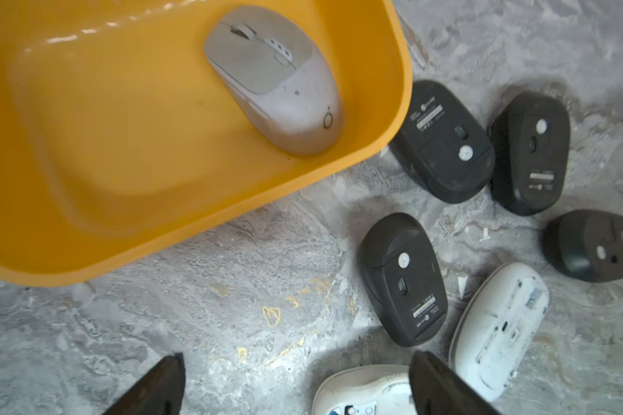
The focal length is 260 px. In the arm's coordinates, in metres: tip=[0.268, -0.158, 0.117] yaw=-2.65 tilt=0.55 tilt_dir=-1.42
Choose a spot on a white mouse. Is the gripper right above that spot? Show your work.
White mouse: at (269, 63)
Going straight down, the gripper lands at: (270, 291)
Offset right in the picture ≈ -0.005 m
Offset up in the picture ≈ 0.139 m
Picture right, in the arm's axes = (cos(yaw), sin(yaw)) = (cos(-2.65), sin(-2.65)) = (-0.882, -0.472)
Picture up, in the arm's axes = (-sin(yaw), cos(yaw)) = (0.472, -0.882)
Move = offset right × picture right + offset up × picture up = -0.005 × (-0.882, -0.472) + 0.139 × (0.472, -0.882) = (0.070, -0.120) m
Target = tip + move = (0.268, -0.158) + (0.070, -0.120) = (0.338, -0.278) m
Length of the move = √(0.070² + (-0.120)²) = 0.139 m
Lined up (within 0.02 m)? 0.139 ≥ 0.02, so no
